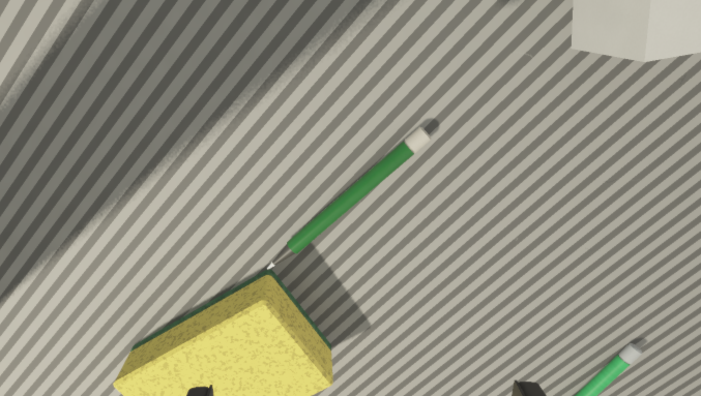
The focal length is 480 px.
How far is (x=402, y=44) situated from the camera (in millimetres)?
249

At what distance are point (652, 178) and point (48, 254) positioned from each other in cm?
36.1

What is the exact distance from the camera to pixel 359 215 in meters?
0.284

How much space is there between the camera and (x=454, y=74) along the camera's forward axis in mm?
257

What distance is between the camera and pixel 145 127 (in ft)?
0.835

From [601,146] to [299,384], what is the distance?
22.1 cm

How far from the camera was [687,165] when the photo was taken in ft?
0.941

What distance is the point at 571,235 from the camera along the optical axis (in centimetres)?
29.9

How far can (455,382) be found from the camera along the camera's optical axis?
33.8cm

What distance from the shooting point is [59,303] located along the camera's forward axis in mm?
291

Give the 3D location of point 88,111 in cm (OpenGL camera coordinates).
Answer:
(-14.0, 4.7, -24.9)

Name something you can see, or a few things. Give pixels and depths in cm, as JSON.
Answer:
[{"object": "sponge", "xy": [232, 355], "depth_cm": 27.1}, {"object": "pen", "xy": [354, 193], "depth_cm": 26.8}, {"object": "cube", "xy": [664, 10], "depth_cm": 19.5}]

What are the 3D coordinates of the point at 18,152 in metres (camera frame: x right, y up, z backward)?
(-0.184, 0.025, -0.254)
